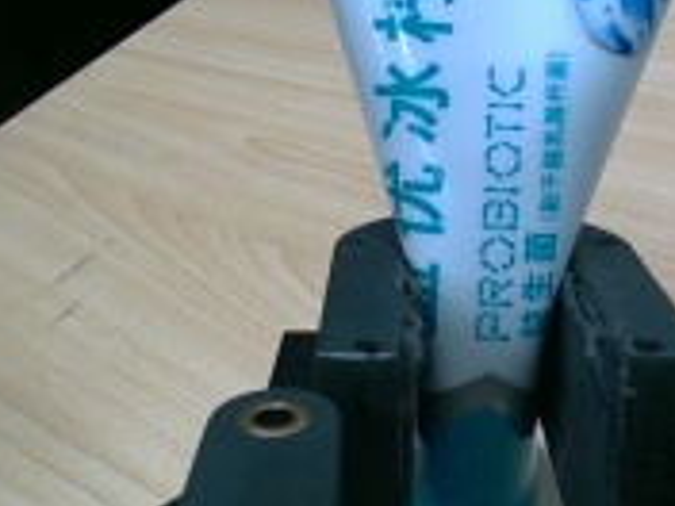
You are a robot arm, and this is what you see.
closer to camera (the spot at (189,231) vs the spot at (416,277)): The spot at (416,277)
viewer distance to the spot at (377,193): 34 centimetres
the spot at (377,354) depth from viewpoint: 8 centimetres
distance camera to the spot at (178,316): 32 centimetres
